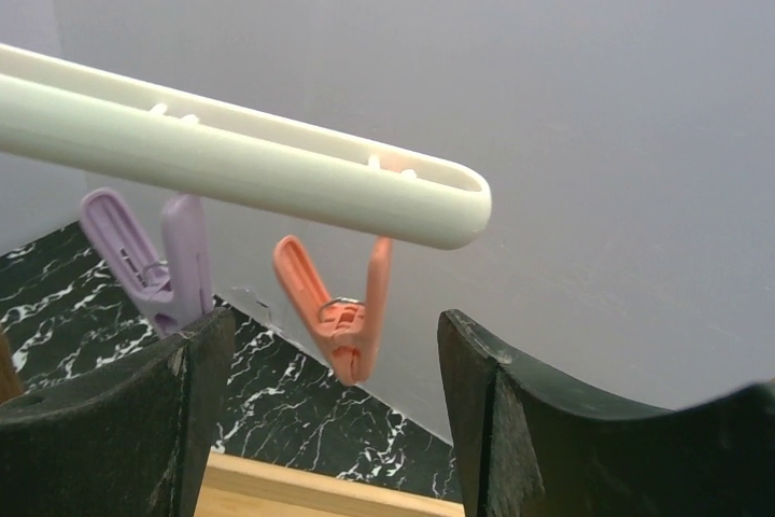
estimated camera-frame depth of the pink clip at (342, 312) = 14.6 centimeters
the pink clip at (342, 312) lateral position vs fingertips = 0.3 centimeters right
